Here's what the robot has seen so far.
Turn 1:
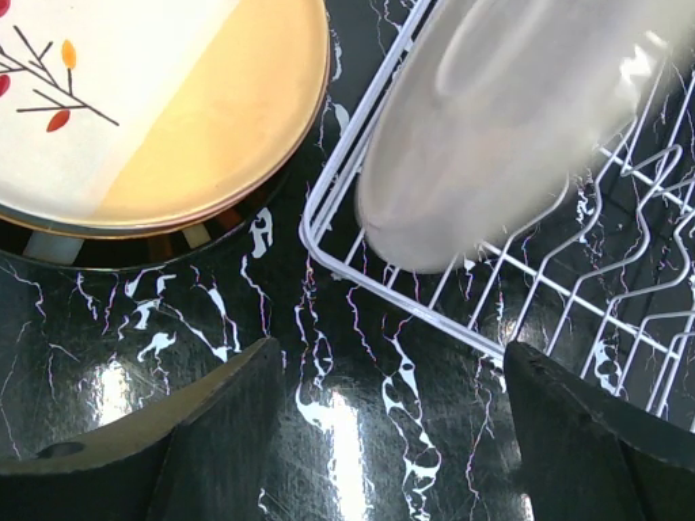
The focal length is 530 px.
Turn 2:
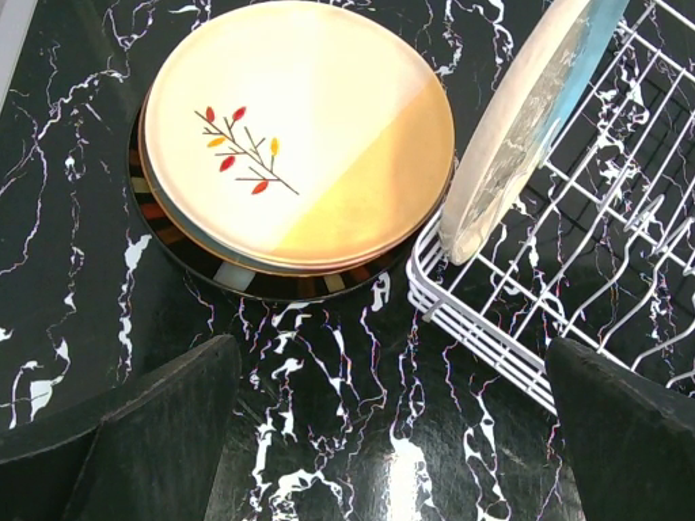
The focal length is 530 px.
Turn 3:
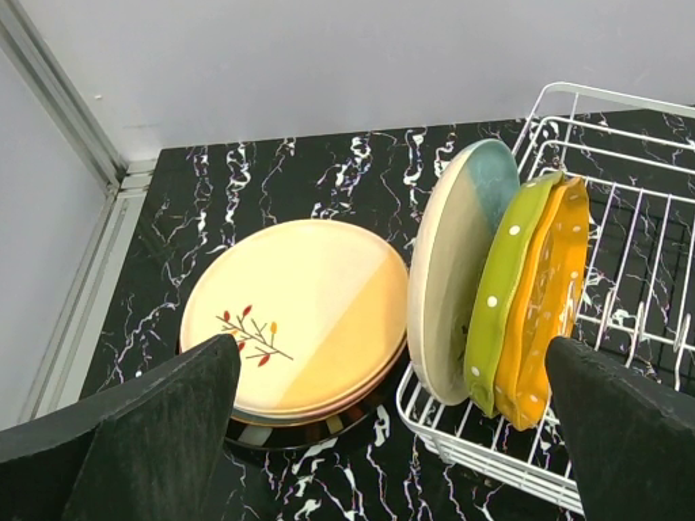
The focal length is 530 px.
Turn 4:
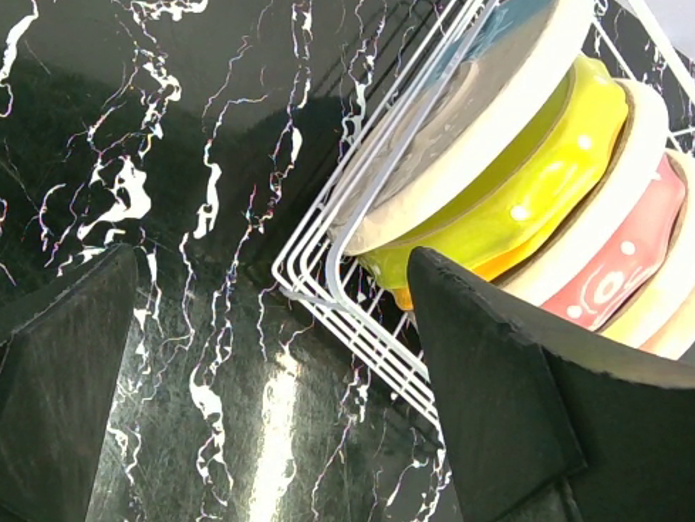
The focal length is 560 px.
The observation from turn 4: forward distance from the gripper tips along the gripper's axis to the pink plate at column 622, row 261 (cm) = 7.9
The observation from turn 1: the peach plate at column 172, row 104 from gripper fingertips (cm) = 19.0
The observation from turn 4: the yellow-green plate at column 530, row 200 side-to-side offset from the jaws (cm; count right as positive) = +12.2
